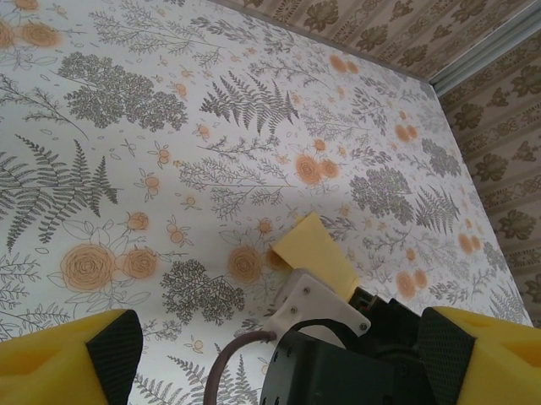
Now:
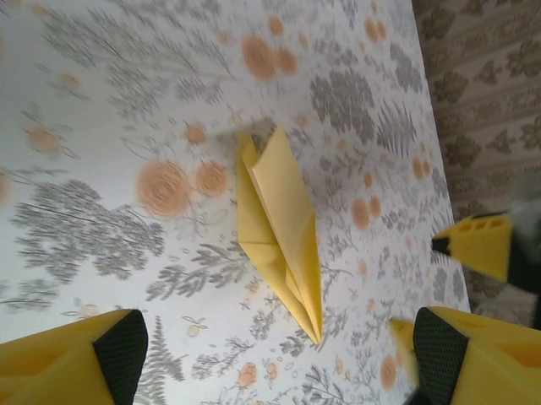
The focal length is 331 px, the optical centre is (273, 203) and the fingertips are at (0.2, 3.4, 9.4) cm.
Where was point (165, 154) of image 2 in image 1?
[245, 241]
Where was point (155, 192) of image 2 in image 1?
[239, 267]
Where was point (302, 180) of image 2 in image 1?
[347, 257]
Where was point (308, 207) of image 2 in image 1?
[354, 278]
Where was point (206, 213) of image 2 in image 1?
[273, 281]
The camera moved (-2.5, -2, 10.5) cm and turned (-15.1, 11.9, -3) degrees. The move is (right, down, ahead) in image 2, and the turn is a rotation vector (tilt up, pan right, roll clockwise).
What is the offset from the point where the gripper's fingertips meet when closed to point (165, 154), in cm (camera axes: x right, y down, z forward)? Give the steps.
In image 1: (245, 241)
Lens distortion: small
Without the rotation = (245, 241) rotated by (15.1, -11.9, 3) degrees = (173, 149)
Parallax in x = 173 − 165 = 8 px, too small to triangulate
Depth by eye ≈ 24.2 cm
Right of the camera = (x − centre x) × depth / focal length = (165 − 273) × 24.2 / 331 = -7.9 cm
Down from the camera = (y − centre y) × depth / focal length = (154 − 203) × 24.2 / 331 = -3.6 cm
Offset = (right, down, depth) − fingertips = (-7.9, -3.6, 24.2) − (0.2, 3.4, 9.4) = (-8.1, -7.0, 14.8) cm
Would the fingertips close on that exact spot? no
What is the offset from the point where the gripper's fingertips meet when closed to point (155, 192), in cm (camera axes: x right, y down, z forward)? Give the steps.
In image 1: (239, 267)
Lens distortion: small
Without the rotation = (239, 267) rotated by (15.1, -11.9, 3) degrees = (167, 176)
Parallax in y = 176 − 192 = -16 px
Pixels from centre = 176 − 203 = -27 px
Depth = (focal length × move down − pixels from centre × move ahead) / parallax = (331 × (-2) − (-27) × 10.5) / (-16) = (-662 − (-283.5)) / (-16) = -378.5 / (-16) = 23.7 cm
Right of the camera = (x − centre x) × depth / focal length = (155 − 273) × 23.7 / 331 = -8.4 cm
Down from the camera = (y − centre y) × depth / focal length = (192 − 203) × 23.7 / 331 = -0.8 cm
Offset = (right, down, depth) − fingertips = (-8.4, -0.8, 23.7) − (0.2, 3.4, 9.4) = (-8.6, -4.2, 14.3) cm
Would the fingertips close on that exact spot? no
